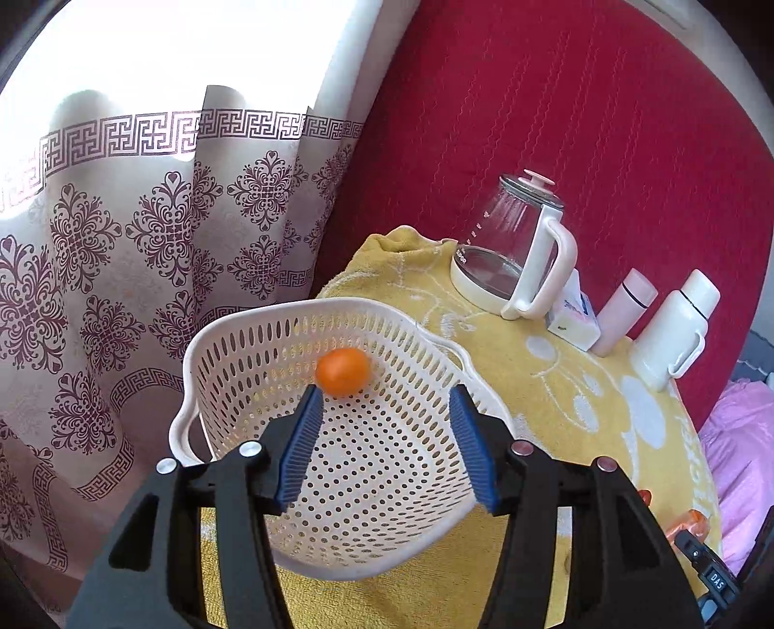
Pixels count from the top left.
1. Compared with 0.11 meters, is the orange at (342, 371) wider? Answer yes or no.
No
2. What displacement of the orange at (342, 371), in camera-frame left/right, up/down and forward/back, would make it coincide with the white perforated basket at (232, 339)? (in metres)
Left: 0.063 meters, then up: 0.026 meters, then back: 0.046 meters
